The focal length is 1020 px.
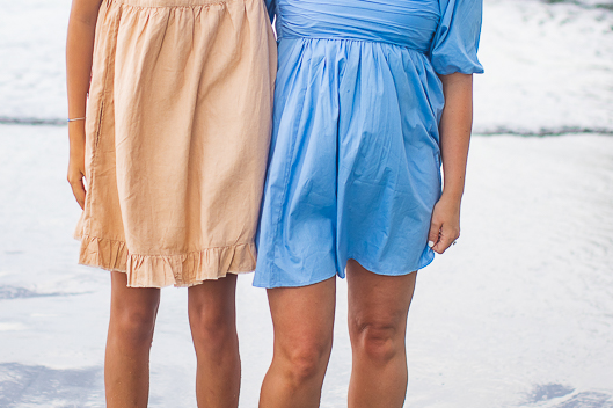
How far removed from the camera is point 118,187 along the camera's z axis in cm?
234

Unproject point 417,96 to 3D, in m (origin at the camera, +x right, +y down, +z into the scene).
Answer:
(0.26, -0.25, 2.38)

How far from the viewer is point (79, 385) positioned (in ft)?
9.94

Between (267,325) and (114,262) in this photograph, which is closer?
(114,262)

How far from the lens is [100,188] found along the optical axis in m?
2.39

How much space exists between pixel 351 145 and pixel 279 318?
44cm

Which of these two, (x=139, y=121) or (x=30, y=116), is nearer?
(x=139, y=121)

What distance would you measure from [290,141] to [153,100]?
0.33m

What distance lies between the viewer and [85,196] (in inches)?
95.9

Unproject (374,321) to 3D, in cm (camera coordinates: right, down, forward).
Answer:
(16, 28, 244)

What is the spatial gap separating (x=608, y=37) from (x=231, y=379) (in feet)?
17.1

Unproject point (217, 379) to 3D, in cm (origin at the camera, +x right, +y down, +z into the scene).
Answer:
(-22, 42, 248)

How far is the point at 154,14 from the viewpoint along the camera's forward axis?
2.28 metres

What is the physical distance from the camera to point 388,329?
2.45m

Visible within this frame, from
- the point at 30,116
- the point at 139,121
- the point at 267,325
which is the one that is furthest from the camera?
the point at 30,116

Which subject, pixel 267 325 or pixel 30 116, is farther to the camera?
pixel 30 116

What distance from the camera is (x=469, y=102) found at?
247 centimetres

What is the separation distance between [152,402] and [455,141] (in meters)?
1.22

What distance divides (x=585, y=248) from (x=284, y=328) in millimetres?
2041

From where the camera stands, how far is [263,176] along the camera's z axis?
236cm

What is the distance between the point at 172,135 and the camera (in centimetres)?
232

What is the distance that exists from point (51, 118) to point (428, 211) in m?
3.32

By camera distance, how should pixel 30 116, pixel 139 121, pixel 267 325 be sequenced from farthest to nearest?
pixel 30 116
pixel 267 325
pixel 139 121
